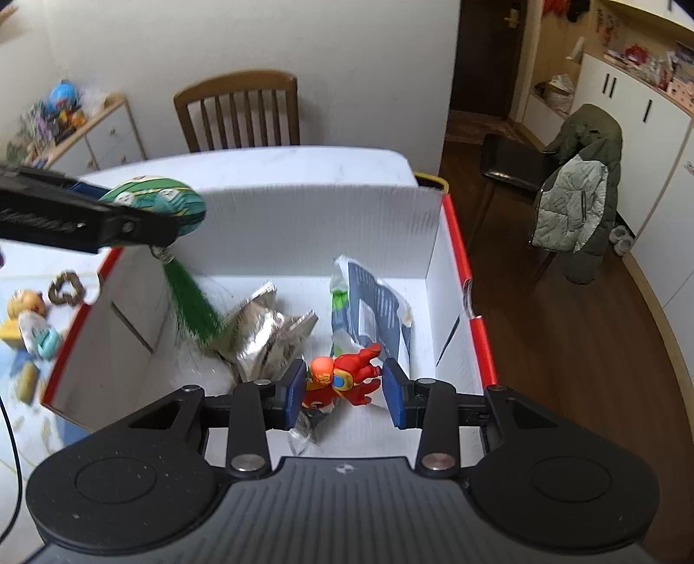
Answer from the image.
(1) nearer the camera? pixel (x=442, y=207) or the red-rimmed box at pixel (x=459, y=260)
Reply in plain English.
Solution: For pixel (x=442, y=207) versus the red-rimmed box at pixel (x=459, y=260), closer to the camera is the red-rimmed box at pixel (x=459, y=260).
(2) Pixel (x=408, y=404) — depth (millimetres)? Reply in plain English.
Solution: The estimated depth of pixel (x=408, y=404) from the camera is 96 mm.
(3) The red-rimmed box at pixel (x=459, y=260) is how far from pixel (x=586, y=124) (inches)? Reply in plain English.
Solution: From pixel (x=586, y=124) to the red-rimmed box at pixel (x=459, y=260) it is 49.1 in.
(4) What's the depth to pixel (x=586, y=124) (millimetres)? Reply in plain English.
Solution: The range from the camera to pixel (x=586, y=124) is 867 mm.
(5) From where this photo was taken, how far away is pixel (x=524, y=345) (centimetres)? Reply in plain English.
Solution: Pixel (x=524, y=345) is at a depth of 111.1 cm.
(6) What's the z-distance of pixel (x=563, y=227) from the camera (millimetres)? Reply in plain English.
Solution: Looking through the camera, pixel (x=563, y=227) is about 968 mm away.
